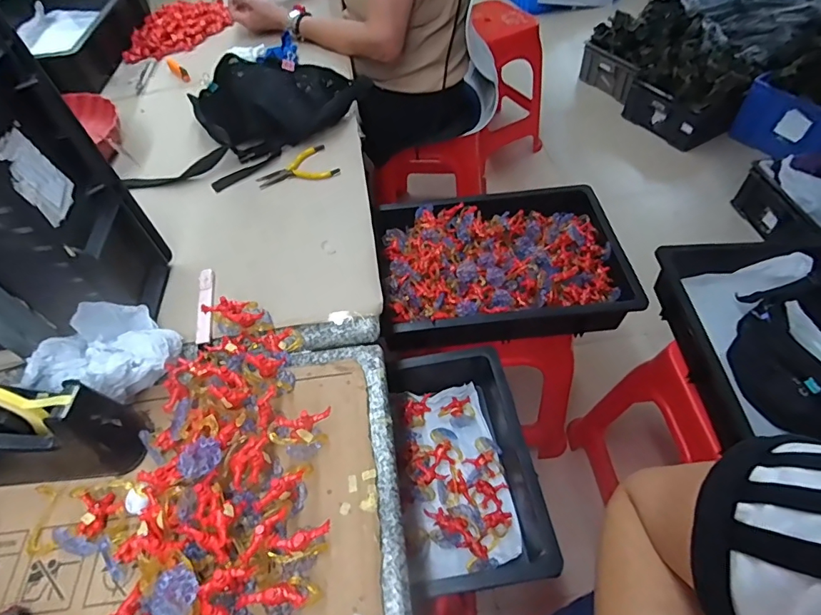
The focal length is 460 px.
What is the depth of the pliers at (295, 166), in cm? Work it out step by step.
Opposite edges: (261, 188), (337, 168)
Actual span parallel to the image plane ≈ 12.5 cm
Apparent span = sqrt((337 - 261)^2 + (188 - 168)^2) = 79 px
Distance = focal length * actual span / apparent span = 460 * 12.5 / 79 = 72.8 cm
